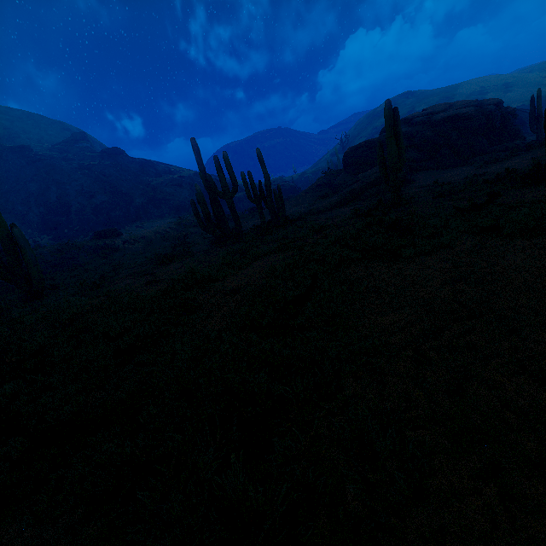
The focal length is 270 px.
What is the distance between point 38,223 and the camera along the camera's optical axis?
116 ft

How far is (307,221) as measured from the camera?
12.9 metres

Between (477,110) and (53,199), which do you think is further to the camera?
(53,199)

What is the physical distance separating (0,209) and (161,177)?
2272 cm

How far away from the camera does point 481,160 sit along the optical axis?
1603cm

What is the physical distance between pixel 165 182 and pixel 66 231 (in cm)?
1612

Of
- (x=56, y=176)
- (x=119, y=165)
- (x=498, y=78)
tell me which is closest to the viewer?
(x=56, y=176)

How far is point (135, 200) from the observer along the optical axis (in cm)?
4144

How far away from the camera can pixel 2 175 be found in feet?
136

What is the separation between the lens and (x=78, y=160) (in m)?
49.4

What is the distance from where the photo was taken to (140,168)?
50.2 m

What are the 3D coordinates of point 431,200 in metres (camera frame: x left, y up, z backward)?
(-5.49, 2.50, -9.48)

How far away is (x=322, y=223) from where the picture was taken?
1016 centimetres

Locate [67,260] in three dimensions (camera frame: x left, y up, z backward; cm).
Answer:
(1493, 90, -1986)

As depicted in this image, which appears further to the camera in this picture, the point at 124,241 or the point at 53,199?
the point at 53,199

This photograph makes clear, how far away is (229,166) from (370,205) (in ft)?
24.6

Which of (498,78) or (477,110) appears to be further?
(498,78)

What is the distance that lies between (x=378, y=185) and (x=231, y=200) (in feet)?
28.2

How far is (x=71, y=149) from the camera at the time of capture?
176 ft

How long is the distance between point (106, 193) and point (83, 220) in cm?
693

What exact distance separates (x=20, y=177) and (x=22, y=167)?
2.64 metres

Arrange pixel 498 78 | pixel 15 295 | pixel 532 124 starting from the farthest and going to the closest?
pixel 498 78, pixel 532 124, pixel 15 295

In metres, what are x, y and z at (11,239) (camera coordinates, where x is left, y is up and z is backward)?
(10.64, 1.37, -11.11)
